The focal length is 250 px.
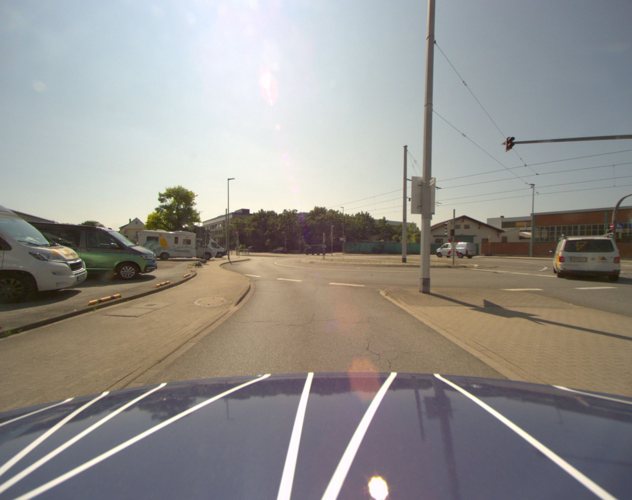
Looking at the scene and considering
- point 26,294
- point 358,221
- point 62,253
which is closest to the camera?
point 26,294

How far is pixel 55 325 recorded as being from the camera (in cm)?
475

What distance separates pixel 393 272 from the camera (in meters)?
15.5

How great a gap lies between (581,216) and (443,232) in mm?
21377

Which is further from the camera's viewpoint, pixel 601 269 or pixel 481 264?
pixel 481 264

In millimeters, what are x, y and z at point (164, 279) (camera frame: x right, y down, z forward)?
(-6571, 1288, 10489)

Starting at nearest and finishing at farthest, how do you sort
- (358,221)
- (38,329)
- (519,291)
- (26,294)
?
(38,329) → (26,294) → (519,291) → (358,221)

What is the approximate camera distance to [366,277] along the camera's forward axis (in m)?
14.1

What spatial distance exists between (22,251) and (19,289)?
0.88 m

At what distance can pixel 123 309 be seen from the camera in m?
6.35

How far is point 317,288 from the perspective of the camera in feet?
35.1

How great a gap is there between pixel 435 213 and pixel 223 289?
800cm

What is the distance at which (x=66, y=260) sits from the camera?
6.55m

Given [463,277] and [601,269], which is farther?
[463,277]

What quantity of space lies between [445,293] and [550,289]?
4.60 meters

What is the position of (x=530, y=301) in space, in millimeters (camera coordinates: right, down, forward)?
(6666, 1590, 7745)

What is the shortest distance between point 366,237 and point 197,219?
1651 inches

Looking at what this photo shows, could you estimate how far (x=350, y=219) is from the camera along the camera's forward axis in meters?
66.1

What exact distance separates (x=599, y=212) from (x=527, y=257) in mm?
8034

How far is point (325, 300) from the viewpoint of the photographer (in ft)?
27.2

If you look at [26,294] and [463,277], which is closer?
[26,294]

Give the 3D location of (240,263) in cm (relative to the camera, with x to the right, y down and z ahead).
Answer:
(-746, 133, 2391)

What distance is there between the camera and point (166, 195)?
47.5 meters
